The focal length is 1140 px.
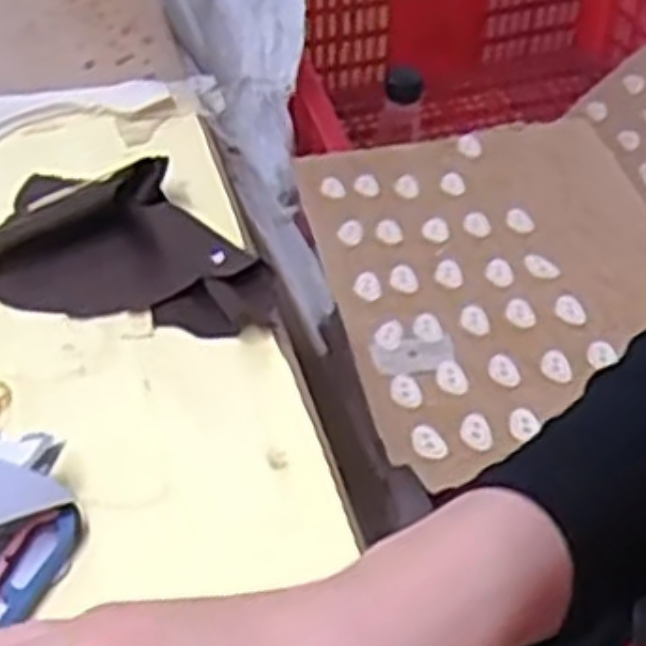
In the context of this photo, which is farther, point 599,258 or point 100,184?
point 599,258

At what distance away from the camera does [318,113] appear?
1.261 meters

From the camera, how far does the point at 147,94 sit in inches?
22.80

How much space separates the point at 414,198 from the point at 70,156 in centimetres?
35.6

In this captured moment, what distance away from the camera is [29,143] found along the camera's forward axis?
0.558m

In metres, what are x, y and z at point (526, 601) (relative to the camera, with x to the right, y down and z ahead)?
(0.053, 0.073, 0.314)

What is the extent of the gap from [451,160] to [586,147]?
0.389ft

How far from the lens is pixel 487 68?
1276 millimetres

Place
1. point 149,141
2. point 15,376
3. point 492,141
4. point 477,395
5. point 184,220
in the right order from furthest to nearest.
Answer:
1. point 492,141
2. point 477,395
3. point 149,141
4. point 184,220
5. point 15,376

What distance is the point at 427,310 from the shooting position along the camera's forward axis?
2.505 ft

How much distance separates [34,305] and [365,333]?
1.024 feet

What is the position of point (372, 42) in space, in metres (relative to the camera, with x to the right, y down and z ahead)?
(0.054, -0.302, 1.214)

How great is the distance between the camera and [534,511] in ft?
1.087

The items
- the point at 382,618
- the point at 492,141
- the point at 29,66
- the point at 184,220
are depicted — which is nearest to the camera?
the point at 382,618

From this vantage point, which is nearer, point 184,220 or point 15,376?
point 15,376

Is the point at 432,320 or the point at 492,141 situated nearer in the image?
the point at 432,320

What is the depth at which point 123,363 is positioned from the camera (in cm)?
45.8

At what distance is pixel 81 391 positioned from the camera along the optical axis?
455mm

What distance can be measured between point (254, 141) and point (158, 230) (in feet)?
1.322

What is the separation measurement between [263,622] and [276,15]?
0.697 metres

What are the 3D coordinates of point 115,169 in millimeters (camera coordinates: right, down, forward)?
(-100, -74, 541)

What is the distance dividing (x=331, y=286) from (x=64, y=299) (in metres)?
0.321

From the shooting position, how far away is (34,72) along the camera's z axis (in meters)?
0.618
